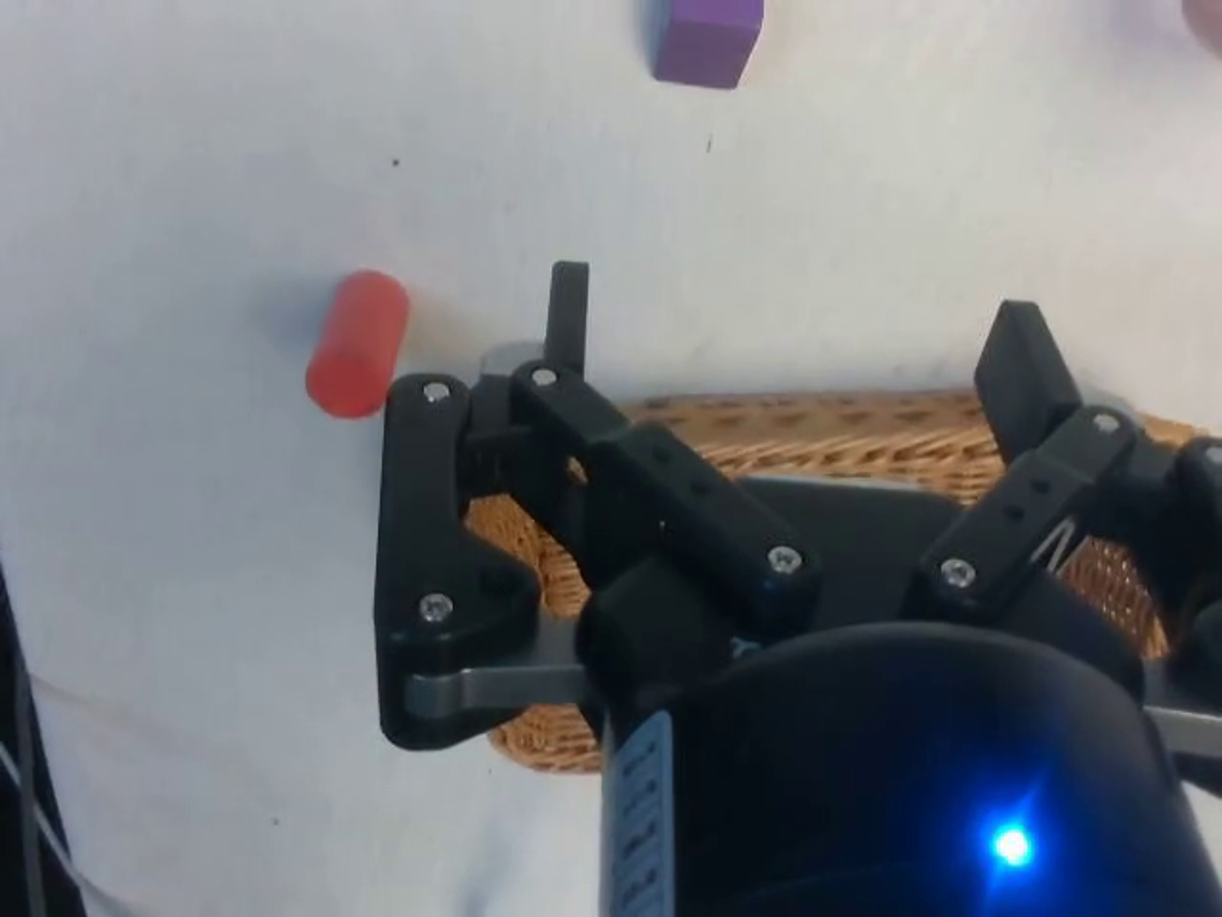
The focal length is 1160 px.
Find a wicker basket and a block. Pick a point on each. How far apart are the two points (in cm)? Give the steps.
Wicker basket: at (930, 440), depth ≈ 42.1 cm
Block: at (707, 46), depth ≈ 37.2 cm
Difference across the image ≈ 15.0 cm
Depth difference = 42.1 - 37.2 = 4.9 cm
Straight-line distance = √(difference across the image² + depth difference²) = √(15.0² + 4.9²) = 15.8 cm
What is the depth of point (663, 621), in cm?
13.7
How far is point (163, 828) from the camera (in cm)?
66.6
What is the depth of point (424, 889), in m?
0.698
